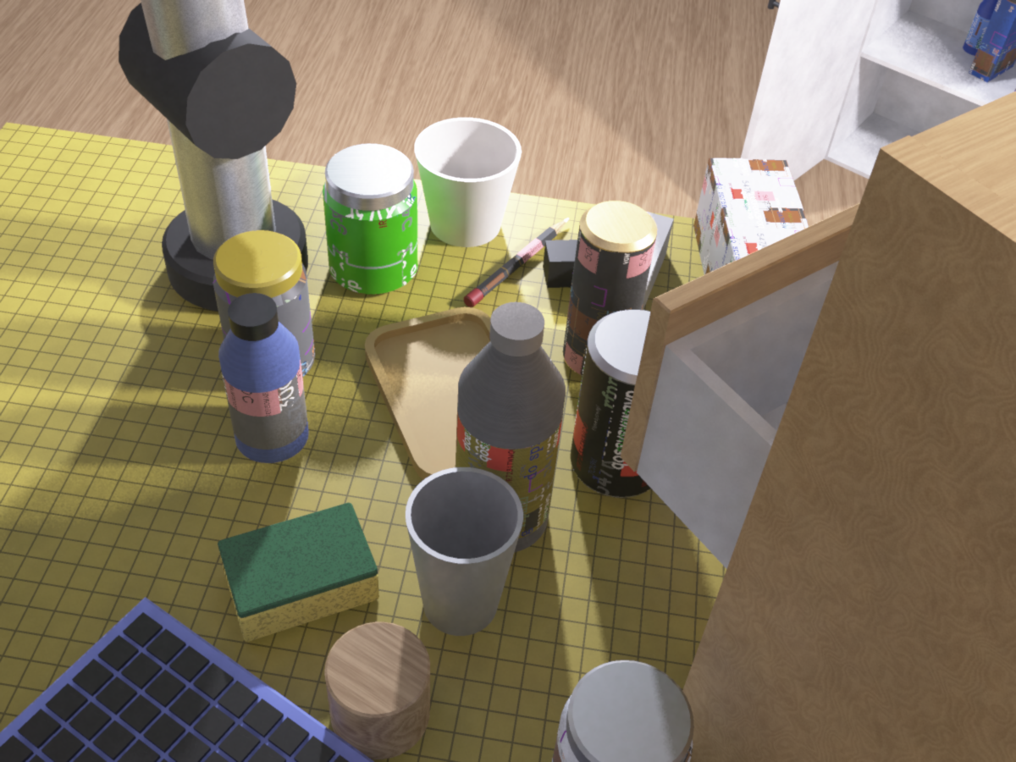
Of the bottle located at [263, 381] and the cup located at [466, 157], the one nearer the lens is the bottle.
Of the pencil located at [511, 265] and the surface at [639, 346], the one nearer the lens is the surface at [639, 346].
Of the jar located at [371, 218] and the surface at [937, 99], the one nearer the lens is the jar located at [371, 218].
Of the surface at [515, 184] and the surface at [249, 361], the one nearer the lens is the surface at [249, 361].
The surface at [420, 350] has a depth from the camera of thirty-three inches.
distance from the surface at [515, 184] to the surface at [420, 350] is roughly fifty-four inches
Measured from the camera, the surface at [317, 201] is thirty-eight inches away.
